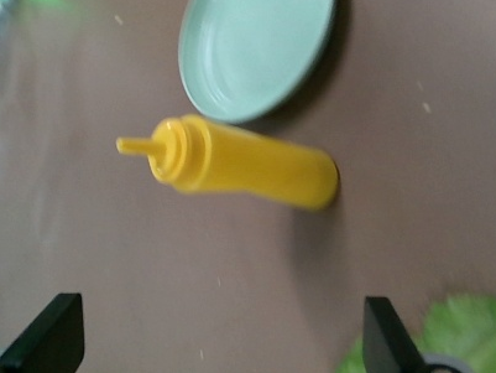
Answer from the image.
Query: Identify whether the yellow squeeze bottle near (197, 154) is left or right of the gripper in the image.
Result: left
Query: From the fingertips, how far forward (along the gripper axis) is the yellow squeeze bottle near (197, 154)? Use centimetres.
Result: about 11.6cm
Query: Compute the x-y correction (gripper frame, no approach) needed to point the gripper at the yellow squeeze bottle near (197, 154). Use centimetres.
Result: left 2.4cm and up 3.4cm
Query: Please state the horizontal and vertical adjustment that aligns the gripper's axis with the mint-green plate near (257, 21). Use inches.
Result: right 0.5in and up 5.2in
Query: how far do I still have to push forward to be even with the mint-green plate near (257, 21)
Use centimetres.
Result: about 32.3cm
